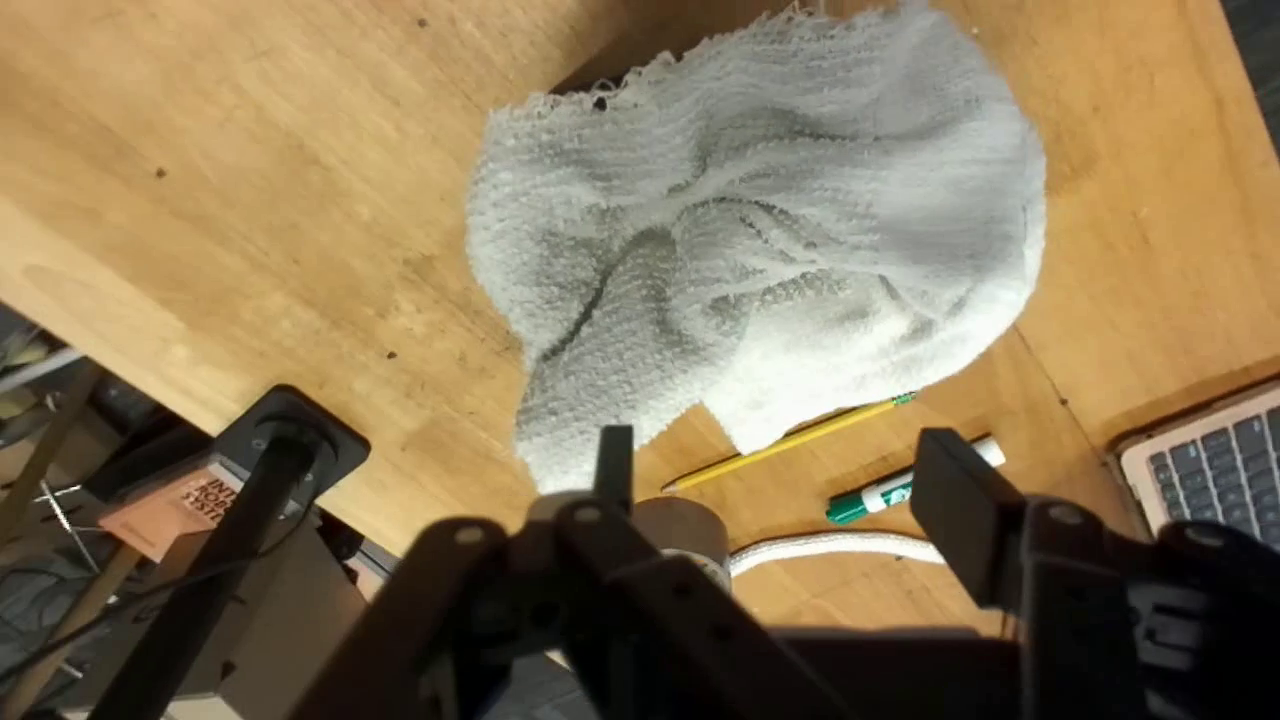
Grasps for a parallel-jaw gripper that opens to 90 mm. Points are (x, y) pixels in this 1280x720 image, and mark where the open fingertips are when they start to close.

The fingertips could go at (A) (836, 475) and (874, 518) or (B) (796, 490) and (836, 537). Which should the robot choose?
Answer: A

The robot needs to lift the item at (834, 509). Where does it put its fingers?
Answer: [[846, 466], [886, 515]]

